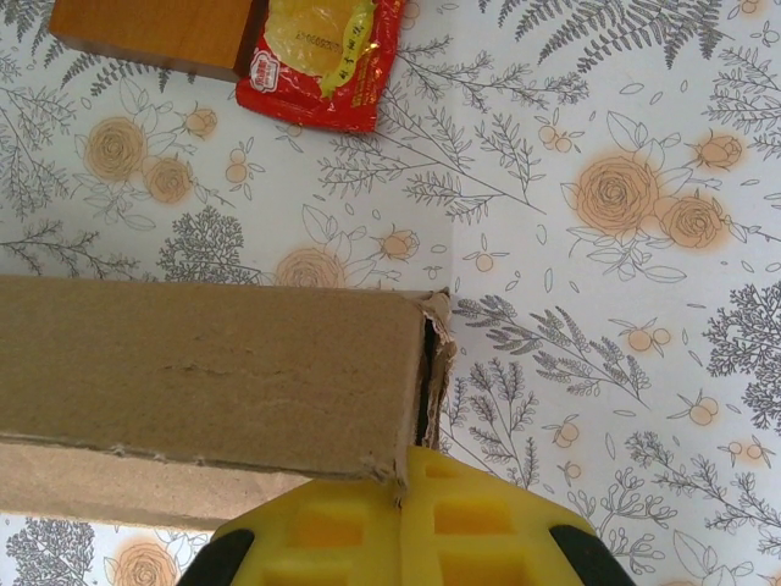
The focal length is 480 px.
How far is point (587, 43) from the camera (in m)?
0.256
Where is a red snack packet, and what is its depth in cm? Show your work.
Location: (323, 57)
Opposite edges: (255, 49), (390, 68)
Apparent span = √((390 − 255)² + (68 − 49)²) = 136 px
Real span ≈ 7.4 cm
Distance from the camera = focal length × real span / apparent span = 480 × 7.4 / 136 = 26.1 cm
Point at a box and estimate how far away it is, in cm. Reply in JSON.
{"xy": [204, 37], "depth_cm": 26.4}
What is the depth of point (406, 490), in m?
0.073
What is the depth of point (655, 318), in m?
0.246
